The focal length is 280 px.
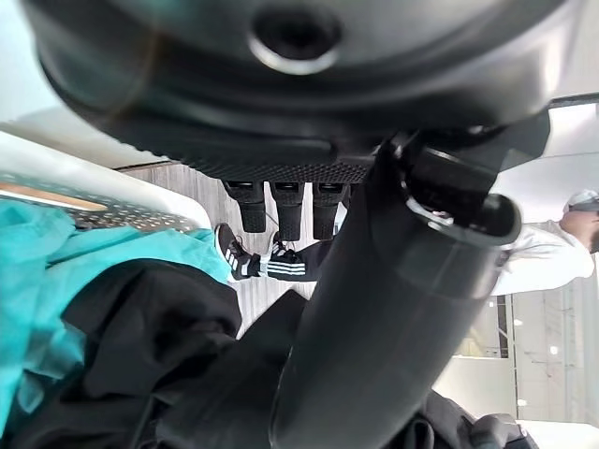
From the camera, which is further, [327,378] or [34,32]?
[327,378]

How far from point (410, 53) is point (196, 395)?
144 millimetres

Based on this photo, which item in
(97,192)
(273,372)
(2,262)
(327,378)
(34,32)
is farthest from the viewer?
(97,192)

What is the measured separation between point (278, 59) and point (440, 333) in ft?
0.198

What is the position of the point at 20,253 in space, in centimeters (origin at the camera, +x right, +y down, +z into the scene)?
(-16.1, 0.9, 15.4)

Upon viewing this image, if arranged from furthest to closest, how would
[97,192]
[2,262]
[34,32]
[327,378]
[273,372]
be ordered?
[97,192] > [2,262] > [273,372] > [327,378] > [34,32]

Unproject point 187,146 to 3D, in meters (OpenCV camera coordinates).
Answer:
(-0.027, -0.019, 0.061)

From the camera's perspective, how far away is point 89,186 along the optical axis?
0.177m

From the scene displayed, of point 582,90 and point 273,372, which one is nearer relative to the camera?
point 273,372

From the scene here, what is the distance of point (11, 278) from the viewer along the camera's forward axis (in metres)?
0.150

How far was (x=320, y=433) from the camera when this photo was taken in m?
0.079

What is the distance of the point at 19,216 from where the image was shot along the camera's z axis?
162 mm

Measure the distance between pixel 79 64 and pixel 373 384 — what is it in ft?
0.283

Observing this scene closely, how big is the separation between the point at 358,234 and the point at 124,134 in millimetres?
53

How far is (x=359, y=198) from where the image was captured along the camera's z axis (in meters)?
0.062

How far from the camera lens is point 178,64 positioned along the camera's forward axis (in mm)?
45

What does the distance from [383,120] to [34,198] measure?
0.680 ft

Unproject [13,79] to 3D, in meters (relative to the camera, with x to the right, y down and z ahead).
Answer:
(-0.168, -0.088, 0.155)

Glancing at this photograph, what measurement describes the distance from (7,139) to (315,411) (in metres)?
0.194

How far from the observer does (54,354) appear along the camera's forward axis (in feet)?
0.550

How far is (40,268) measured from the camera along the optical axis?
16.1 cm

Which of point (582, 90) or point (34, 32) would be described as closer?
point (34, 32)

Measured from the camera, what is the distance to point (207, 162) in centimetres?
7.0
